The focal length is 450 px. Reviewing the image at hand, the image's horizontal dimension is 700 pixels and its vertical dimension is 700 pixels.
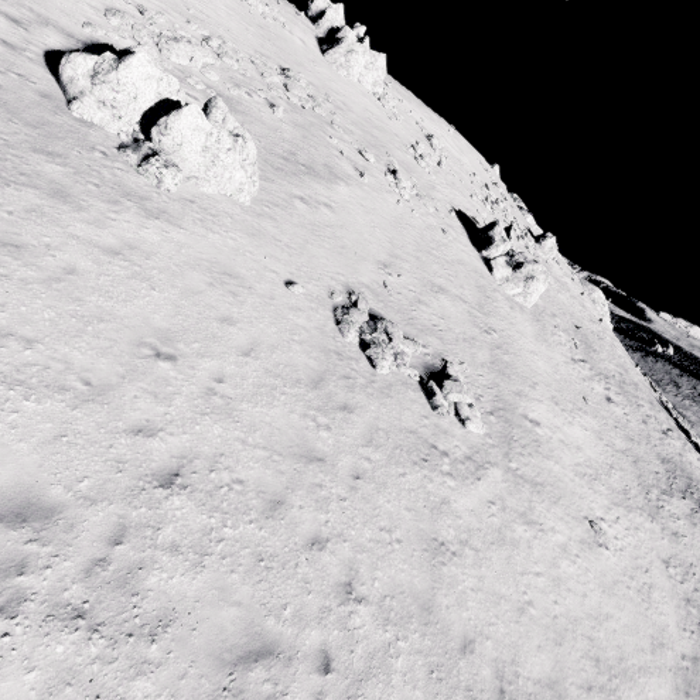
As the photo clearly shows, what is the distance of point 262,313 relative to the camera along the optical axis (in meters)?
13.4

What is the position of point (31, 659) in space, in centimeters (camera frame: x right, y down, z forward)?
(-401, 387, 587)

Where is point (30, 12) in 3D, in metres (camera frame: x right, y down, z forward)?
(-11.96, -12.67, 15.45)

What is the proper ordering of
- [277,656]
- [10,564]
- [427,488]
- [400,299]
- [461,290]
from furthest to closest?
[461,290] → [400,299] → [427,488] → [277,656] → [10,564]

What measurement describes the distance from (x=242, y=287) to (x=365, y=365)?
15.6 ft

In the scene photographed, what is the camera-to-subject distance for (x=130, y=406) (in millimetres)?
8904

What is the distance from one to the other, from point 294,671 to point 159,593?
8.57 ft

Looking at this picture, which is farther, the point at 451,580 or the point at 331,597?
the point at 451,580

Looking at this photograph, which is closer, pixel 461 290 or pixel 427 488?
pixel 427 488

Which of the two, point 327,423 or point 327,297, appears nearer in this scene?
point 327,423

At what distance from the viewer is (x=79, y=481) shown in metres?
7.49

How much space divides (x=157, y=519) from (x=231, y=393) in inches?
135

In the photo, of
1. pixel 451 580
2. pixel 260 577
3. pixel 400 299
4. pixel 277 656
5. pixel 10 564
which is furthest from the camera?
pixel 400 299

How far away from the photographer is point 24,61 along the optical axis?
13.6 m

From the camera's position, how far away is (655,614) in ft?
55.0

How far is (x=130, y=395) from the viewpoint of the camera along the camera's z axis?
9.05m

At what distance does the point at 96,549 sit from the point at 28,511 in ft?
3.78

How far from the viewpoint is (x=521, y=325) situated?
28.8m

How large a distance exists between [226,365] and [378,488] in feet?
16.2

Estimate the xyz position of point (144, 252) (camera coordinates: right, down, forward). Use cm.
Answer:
(-549, -265, 1171)

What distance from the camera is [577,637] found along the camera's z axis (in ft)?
43.7

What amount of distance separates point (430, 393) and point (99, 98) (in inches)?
580

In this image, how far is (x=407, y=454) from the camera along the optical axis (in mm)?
13561
